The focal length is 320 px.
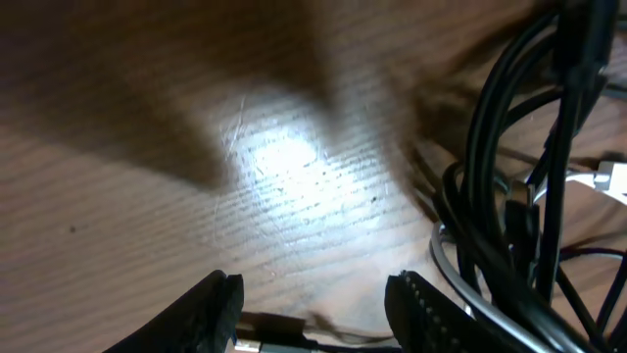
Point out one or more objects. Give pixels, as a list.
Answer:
- small plug (281, 347)

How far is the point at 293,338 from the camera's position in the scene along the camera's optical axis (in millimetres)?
170

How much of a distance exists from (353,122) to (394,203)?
0.043 metres

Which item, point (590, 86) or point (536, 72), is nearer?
point (590, 86)

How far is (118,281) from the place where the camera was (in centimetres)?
12.7

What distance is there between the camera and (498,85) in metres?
0.097

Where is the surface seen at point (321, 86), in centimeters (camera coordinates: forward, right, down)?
(10.0, 0.2, -2.8)

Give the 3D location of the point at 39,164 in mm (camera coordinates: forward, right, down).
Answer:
(96, -84, -4)

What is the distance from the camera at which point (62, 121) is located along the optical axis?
9.0cm

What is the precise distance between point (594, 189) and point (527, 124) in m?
0.066

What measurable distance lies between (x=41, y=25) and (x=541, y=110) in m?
0.161

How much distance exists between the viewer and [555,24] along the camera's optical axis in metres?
0.098

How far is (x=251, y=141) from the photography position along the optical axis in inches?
4.13

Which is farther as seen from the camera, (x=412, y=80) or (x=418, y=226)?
(x=418, y=226)

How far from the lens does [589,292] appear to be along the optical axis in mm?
210

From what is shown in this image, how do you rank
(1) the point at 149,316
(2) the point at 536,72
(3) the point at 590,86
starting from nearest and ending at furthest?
1. (3) the point at 590,86
2. (2) the point at 536,72
3. (1) the point at 149,316

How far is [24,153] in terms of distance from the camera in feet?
0.306

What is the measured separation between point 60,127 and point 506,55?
0.136m
